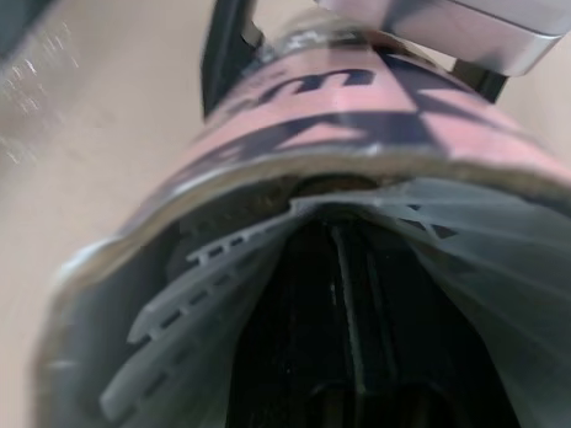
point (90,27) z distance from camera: 0.196 m
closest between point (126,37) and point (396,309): point (396,309)
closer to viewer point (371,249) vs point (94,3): point (371,249)
